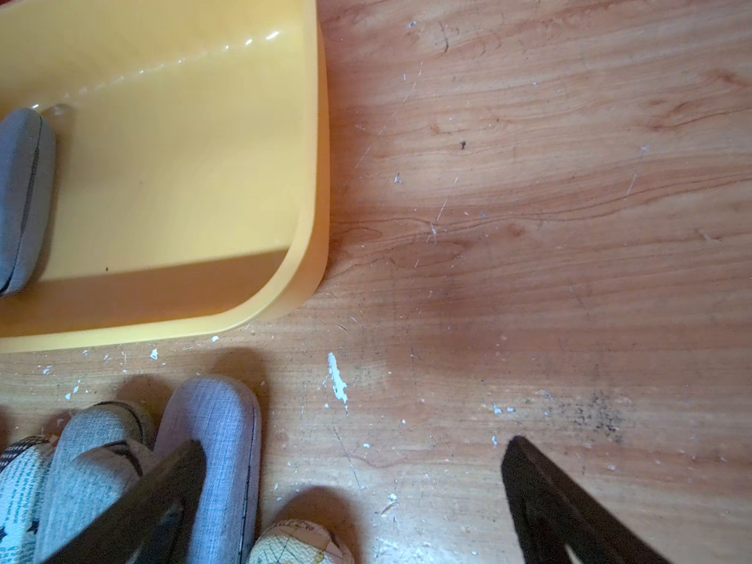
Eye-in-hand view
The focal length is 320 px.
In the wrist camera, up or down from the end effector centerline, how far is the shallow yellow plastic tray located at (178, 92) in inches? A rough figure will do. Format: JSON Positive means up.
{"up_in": 4}
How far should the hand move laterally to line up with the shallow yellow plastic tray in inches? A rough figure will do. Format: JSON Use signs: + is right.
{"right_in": -6}
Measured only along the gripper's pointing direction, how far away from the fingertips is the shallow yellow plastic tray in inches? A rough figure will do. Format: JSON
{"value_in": 10}
